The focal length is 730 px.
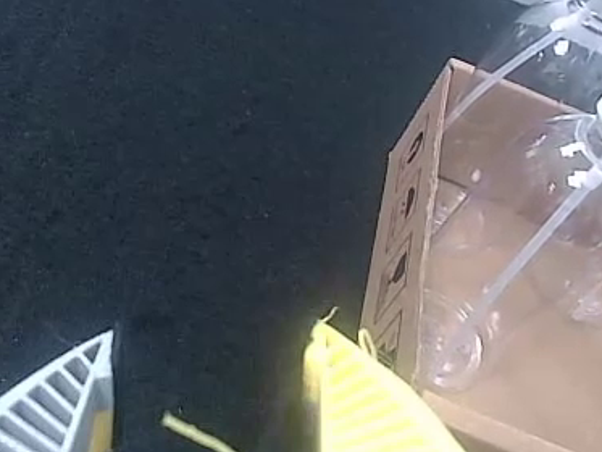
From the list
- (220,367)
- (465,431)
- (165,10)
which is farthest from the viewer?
(165,10)

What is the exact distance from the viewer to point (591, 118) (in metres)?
0.185

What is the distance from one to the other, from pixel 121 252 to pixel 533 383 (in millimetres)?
144

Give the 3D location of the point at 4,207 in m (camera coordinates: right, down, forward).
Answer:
(-0.097, -0.006, 0.231)

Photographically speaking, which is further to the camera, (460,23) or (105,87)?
(460,23)

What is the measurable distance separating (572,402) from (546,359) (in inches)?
0.63

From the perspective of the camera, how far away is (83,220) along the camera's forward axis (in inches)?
9.41

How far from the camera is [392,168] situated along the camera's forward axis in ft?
0.947

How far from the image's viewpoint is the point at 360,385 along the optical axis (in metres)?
0.118

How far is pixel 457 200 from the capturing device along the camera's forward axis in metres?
0.298

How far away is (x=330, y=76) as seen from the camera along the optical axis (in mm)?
332

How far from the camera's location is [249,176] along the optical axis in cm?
27.8

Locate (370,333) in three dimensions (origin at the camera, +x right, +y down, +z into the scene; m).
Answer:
(0.021, 0.033, 0.233)

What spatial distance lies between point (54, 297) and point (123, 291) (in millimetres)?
22

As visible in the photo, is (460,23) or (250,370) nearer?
(250,370)

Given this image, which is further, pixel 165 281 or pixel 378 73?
pixel 378 73

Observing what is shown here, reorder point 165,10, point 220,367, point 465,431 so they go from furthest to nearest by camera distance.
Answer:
1. point 165,10
2. point 220,367
3. point 465,431

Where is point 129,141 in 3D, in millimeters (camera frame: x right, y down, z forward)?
(-63, -32, 268)

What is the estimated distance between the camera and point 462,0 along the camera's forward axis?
1.360 ft

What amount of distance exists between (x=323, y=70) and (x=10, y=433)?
26.7cm

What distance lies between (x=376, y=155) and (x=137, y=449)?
162 millimetres

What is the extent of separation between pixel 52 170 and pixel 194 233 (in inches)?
2.14

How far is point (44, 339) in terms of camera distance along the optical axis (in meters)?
0.208
